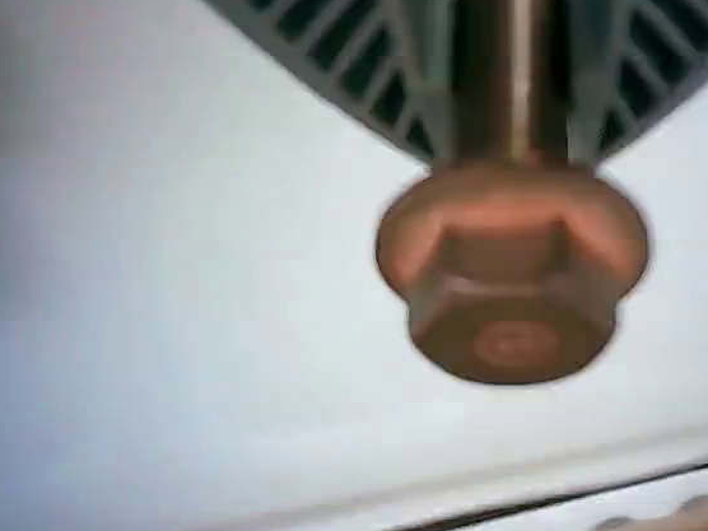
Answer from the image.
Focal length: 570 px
From the lens, the point at 265,460 is about 24 centimetres away.
Looking through the camera, the point at 707,443 is about 25 centimetres away.
The distance between the camera and the point at 0,362 comes out to 23 centimetres.
